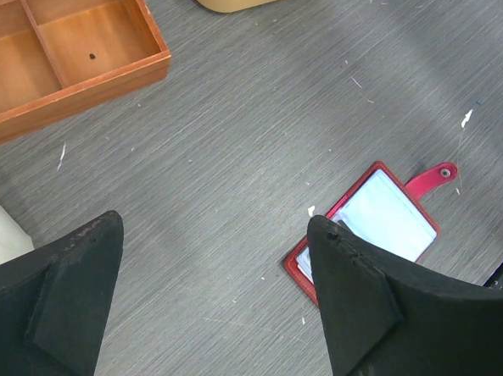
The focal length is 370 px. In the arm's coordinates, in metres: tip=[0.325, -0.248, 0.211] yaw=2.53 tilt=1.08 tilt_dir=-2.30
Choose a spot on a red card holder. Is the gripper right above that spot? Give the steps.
Red card holder: at (443, 173)
Where the gripper would land: (169, 234)
Error right in the picture ≈ 0.281 m
Error up in the picture ≈ 0.065 m
Picture right, in the arm's axes = (cos(yaw), sin(yaw)) = (cos(2.53), sin(2.53)) = (-0.819, 0.574)
Picture up, in the arm's axes = (-sin(yaw), cos(yaw)) = (-0.574, -0.819)
Move = error right × picture right + error up × picture up = 0.281 × (-0.819, 0.574) + 0.065 × (-0.574, -0.819) = (-0.267, 0.108) m
Goal = tip + move = (0.325, -0.248) + (-0.267, 0.108) = (0.058, -0.140) m
Distance to move = √((-0.267)² + 0.108²) = 0.288 m
Lined up (within 0.02 m)? 0.288 ≥ 0.02, so no
